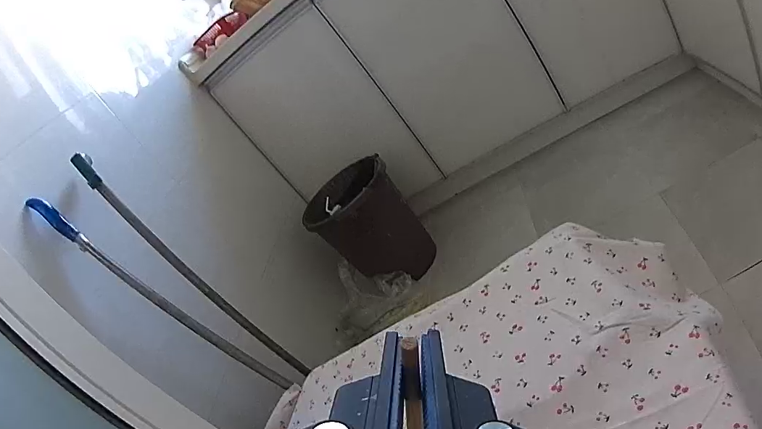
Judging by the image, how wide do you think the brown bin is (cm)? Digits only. 20.8
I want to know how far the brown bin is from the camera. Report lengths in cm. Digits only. 105.6
